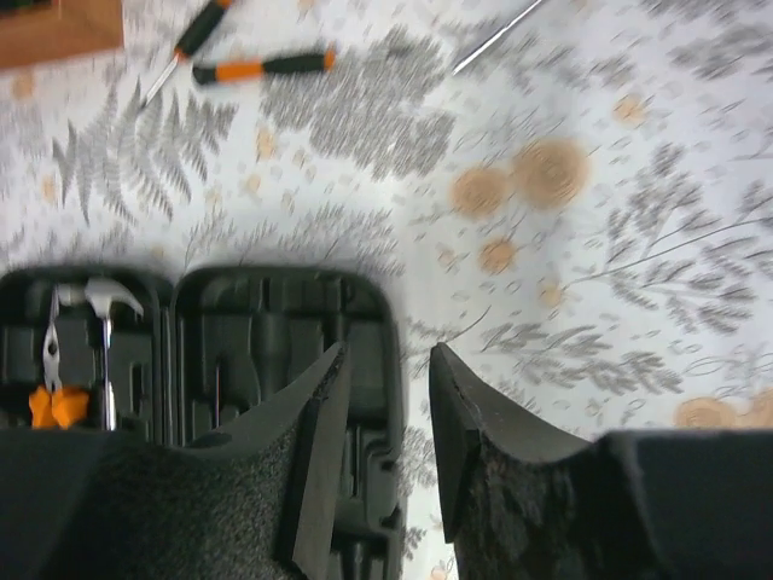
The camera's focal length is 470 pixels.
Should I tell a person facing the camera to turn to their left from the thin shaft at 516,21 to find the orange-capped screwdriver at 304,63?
no
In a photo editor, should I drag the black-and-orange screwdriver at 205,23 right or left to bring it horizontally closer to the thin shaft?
right
